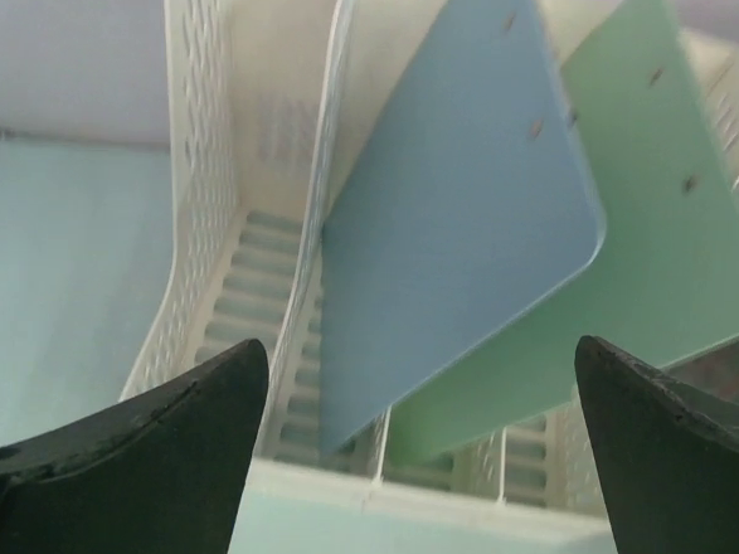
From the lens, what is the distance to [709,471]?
7.4 centimetres

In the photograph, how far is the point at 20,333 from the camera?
1.445 ft

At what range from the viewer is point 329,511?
1.315 feet

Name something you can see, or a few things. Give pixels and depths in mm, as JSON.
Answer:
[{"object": "green clipboard", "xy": [672, 218], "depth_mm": 243}, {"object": "white slotted file rack", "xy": [208, 229], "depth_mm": 422}, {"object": "blue clipboard", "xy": [453, 218], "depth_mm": 281}]

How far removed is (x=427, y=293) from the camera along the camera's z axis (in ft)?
0.965

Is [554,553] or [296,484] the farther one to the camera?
[554,553]

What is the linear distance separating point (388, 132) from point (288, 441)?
0.242m

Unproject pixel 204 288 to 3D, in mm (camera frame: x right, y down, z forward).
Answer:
(-132, 10, 454)

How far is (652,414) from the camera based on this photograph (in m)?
0.093

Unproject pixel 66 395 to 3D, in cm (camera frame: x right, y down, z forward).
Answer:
(-22.3, 8.8, 42.0)

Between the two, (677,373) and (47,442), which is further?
(677,373)

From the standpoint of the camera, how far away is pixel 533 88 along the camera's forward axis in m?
0.231

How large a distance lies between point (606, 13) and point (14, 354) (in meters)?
0.477

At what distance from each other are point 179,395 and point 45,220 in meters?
0.465

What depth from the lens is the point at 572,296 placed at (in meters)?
0.292

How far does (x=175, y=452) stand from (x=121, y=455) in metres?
0.017

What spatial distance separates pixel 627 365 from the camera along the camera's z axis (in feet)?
0.355

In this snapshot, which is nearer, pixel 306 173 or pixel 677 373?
pixel 677 373
